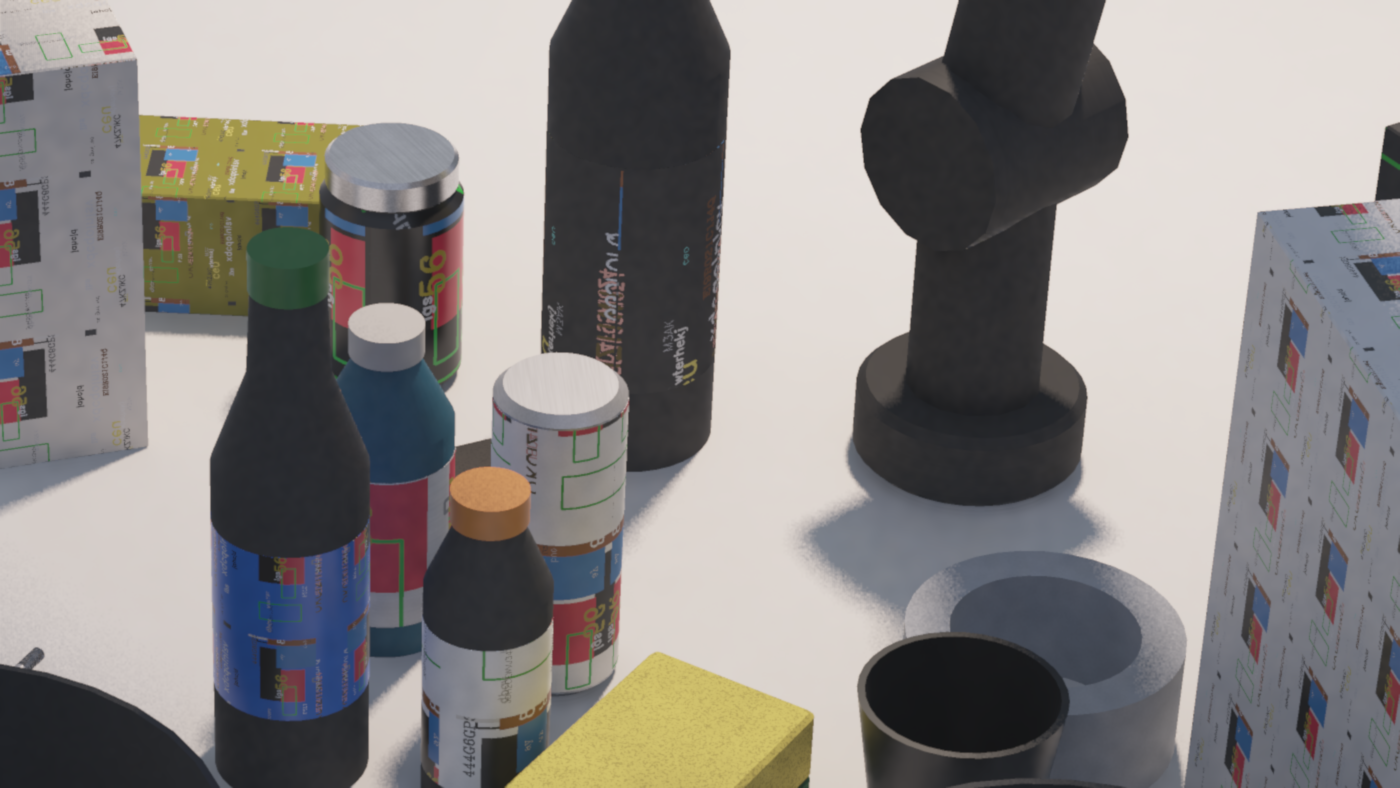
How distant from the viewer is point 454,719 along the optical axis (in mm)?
1676

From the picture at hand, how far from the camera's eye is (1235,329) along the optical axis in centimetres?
203.6

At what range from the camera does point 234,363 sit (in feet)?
6.48

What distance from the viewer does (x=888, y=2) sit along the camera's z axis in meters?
2.30

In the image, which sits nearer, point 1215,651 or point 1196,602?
point 1215,651

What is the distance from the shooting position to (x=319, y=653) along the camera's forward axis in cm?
167.3

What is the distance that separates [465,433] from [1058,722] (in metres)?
0.39

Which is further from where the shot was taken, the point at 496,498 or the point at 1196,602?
the point at 1196,602

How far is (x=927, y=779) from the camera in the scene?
1.62 m

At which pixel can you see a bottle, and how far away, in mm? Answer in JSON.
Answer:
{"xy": [290, 541], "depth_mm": 1643}

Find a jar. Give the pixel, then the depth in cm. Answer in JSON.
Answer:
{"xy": [395, 234], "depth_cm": 190.3}

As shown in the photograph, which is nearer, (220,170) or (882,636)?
(882,636)

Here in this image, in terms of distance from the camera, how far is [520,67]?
7.285 feet

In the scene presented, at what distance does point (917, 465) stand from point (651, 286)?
140mm

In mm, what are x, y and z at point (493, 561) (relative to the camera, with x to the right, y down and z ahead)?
(-77, 62, 1645)

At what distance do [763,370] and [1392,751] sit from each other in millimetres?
592

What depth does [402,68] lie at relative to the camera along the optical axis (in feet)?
7.26

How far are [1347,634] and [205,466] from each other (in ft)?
1.99

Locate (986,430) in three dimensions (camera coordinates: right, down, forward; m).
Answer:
(0.122, 0.016, 1.890)
